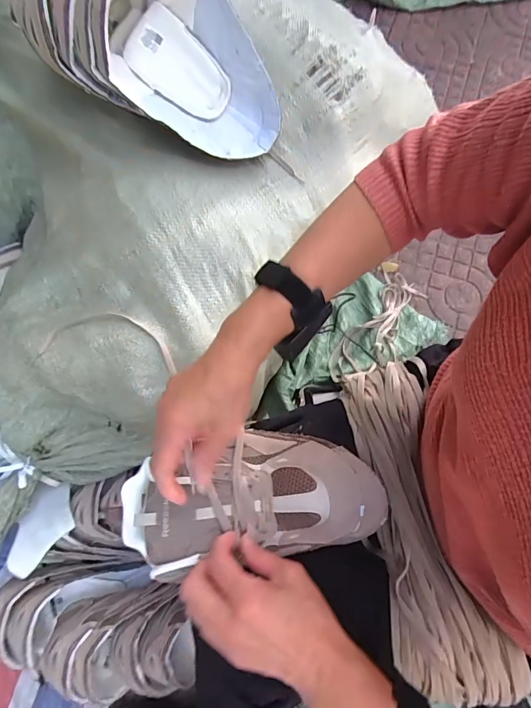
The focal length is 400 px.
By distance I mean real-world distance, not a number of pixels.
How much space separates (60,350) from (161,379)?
12.7cm

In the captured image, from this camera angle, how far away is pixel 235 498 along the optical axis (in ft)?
1.287

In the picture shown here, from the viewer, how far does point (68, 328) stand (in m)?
0.521

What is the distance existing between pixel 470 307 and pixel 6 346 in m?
0.863

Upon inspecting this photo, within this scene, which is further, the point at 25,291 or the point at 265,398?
the point at 265,398

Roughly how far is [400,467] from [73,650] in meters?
0.536

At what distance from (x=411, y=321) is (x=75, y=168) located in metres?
0.663

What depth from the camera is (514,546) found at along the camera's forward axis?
22.3 centimetres

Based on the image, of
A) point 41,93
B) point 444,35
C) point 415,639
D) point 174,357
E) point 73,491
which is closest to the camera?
point 415,639

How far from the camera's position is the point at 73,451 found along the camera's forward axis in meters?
0.588

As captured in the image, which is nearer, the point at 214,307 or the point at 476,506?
the point at 476,506

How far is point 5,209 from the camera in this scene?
820 millimetres

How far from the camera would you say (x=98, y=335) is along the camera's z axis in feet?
1.686

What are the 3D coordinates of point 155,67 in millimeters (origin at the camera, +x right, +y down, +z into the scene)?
(-136, -360, 514)

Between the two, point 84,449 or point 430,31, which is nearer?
point 84,449

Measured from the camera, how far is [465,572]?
299 mm

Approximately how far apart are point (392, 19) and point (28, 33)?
108.6cm

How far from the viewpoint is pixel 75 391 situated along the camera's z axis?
20.75 inches

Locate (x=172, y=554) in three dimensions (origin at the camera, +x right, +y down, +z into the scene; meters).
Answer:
(-0.086, 0.189, 0.382)

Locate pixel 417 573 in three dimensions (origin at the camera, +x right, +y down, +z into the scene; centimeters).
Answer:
(14.5, 20.8, 36.8)

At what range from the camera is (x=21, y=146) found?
2.444 feet

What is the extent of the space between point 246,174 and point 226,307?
0.201 meters

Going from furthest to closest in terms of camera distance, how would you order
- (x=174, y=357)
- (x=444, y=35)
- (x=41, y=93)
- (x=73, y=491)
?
1. (x=444, y=35)
2. (x=73, y=491)
3. (x=41, y=93)
4. (x=174, y=357)
